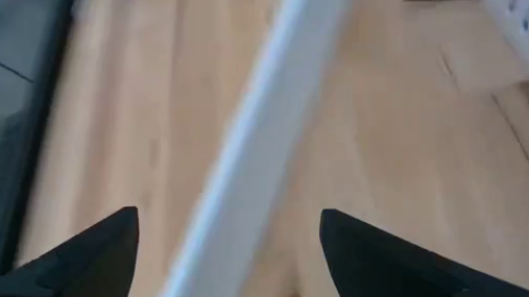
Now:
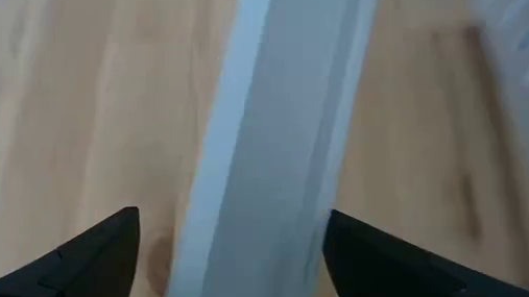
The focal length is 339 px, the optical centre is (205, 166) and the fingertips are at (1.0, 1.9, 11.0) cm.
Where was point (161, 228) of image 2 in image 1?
[289, 287]
